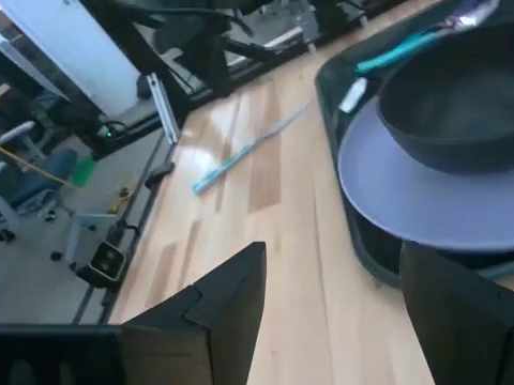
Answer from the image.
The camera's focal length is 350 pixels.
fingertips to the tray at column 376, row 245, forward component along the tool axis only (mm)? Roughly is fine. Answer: 159 millimetres
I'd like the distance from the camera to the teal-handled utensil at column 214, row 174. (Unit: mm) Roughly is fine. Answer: 517 millimetres
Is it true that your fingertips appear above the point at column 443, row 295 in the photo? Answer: yes
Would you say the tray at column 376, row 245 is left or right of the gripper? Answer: right
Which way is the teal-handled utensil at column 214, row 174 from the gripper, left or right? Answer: left
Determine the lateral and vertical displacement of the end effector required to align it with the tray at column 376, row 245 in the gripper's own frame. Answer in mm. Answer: 52 millimetres right; 85 millimetres down
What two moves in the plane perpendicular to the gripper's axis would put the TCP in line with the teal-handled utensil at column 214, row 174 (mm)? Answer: 138 millimetres left; 99 millimetres down
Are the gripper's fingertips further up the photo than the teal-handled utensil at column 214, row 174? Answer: no
